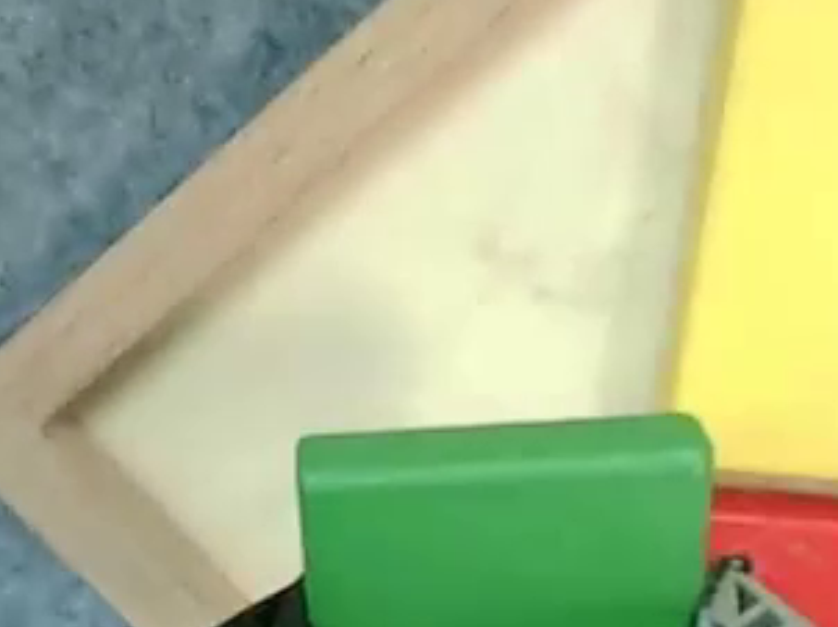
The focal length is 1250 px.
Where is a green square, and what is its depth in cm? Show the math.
Position in the image: (506, 536)
Endpoints: (310, 611), (703, 589)
Size in pixels = √((703 − 310)² + (611 − 589)²) = 394 px
Physical size ≈ 3.7 cm
Depth = focal length × physical size / size in pixels = 1250 × 3.7 / 394 = 11.7 cm
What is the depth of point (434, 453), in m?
0.115
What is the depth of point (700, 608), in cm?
12.0
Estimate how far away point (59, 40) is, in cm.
13.7
